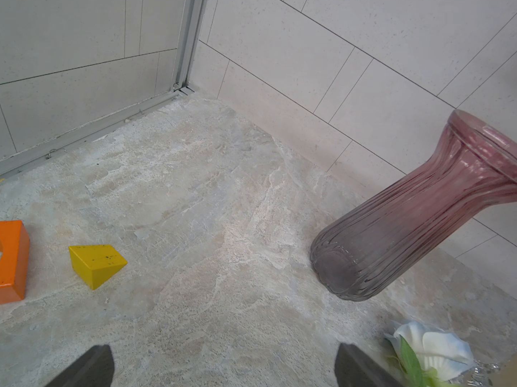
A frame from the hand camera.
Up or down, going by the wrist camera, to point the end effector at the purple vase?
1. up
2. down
1
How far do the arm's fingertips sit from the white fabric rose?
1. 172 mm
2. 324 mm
2
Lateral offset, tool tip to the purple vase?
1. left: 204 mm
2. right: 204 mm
2
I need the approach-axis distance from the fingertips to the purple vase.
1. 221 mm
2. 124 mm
2
